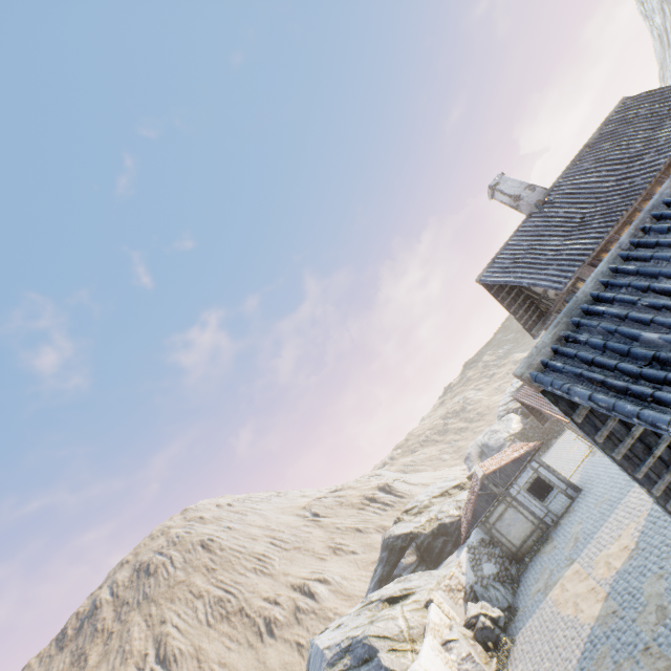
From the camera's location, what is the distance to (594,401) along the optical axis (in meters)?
3.06

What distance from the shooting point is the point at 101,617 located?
61.5 m

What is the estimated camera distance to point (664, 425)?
2613 mm

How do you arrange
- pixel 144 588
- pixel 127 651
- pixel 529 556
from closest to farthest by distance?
1. pixel 529 556
2. pixel 127 651
3. pixel 144 588

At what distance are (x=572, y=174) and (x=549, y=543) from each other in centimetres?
1916

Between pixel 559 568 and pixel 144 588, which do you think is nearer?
pixel 559 568

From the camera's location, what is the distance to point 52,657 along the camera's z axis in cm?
5991

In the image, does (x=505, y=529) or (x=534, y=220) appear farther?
(x=505, y=529)

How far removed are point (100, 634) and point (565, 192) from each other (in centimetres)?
8796

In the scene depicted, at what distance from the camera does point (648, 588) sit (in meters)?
10.3

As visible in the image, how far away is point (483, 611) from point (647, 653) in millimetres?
9573

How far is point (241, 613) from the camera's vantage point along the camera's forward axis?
46.9 m

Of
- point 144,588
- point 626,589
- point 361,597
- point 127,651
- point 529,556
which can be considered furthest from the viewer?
point 144,588

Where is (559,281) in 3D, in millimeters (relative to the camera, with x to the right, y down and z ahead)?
(7365, -1777, 11039)

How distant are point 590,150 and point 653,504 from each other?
14.5m

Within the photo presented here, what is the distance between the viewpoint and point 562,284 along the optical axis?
10914 millimetres

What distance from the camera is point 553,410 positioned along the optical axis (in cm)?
2052

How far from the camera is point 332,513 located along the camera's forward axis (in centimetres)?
6588

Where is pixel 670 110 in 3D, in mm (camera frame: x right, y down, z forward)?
(12363, -8300, 12383)

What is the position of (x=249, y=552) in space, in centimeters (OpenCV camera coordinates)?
(-1549, 3878, 6009)

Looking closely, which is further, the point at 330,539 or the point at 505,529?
the point at 330,539

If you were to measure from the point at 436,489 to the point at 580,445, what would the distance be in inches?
664

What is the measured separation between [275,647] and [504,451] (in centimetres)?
3624
